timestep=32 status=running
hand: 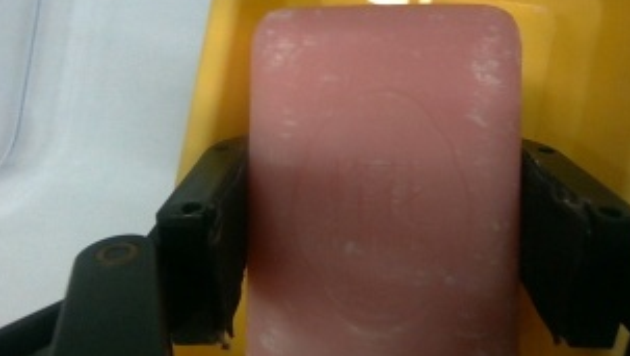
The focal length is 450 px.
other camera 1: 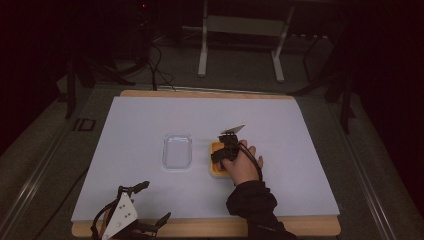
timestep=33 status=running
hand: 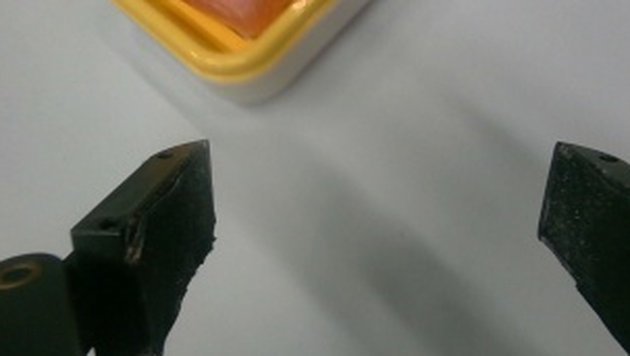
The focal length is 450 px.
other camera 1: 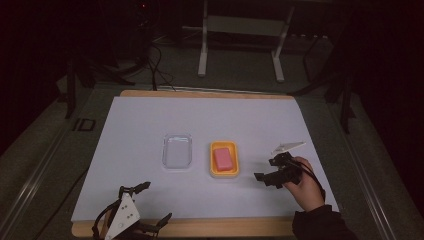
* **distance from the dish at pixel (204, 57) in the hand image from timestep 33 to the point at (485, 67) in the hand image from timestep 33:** 11.2 cm
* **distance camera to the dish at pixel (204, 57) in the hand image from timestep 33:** 16.0 cm
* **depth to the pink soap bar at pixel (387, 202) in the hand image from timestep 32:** 7.3 cm
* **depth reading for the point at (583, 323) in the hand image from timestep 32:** 7.0 cm
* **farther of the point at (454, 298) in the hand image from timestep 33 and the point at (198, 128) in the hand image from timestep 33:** the point at (198, 128) in the hand image from timestep 33
